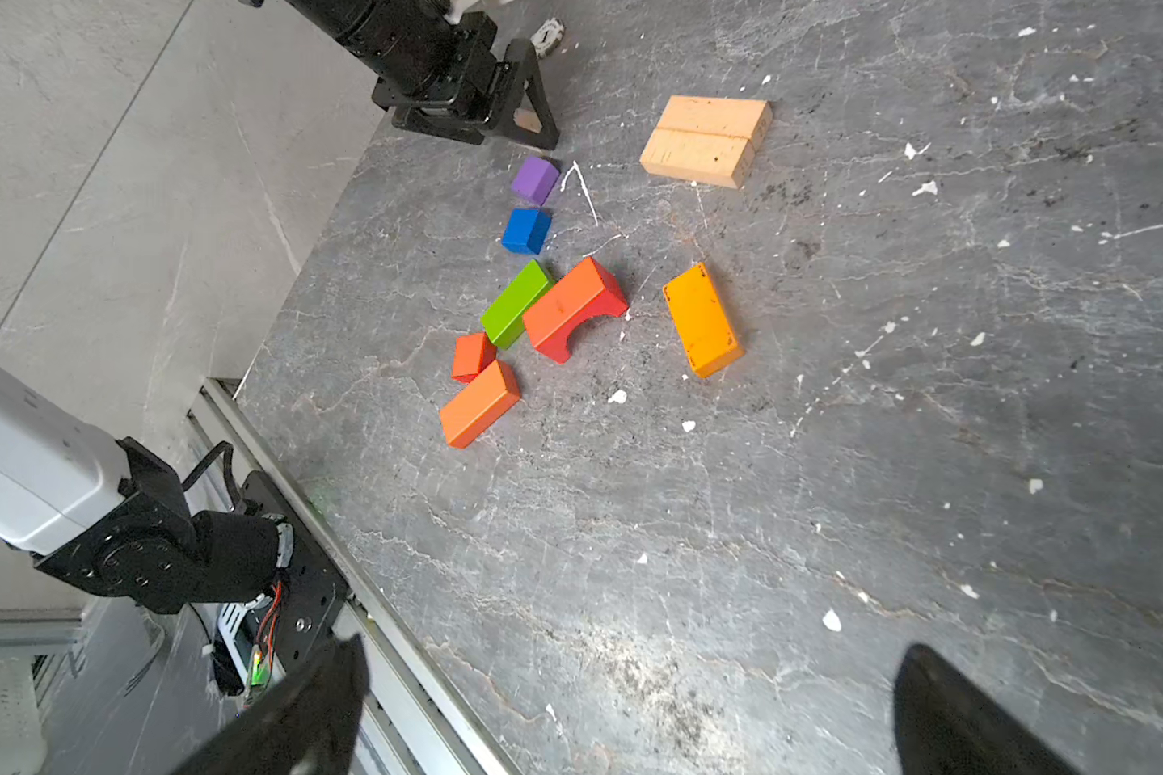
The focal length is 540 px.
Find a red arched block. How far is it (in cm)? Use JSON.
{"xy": [588, 292], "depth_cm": 33.6}
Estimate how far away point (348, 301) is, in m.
0.542
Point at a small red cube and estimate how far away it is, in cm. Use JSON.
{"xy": [475, 350], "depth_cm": 39.7}
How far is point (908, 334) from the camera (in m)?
0.259
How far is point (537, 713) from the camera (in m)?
0.295
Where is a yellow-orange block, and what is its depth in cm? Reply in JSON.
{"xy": [712, 347], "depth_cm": 29.6}
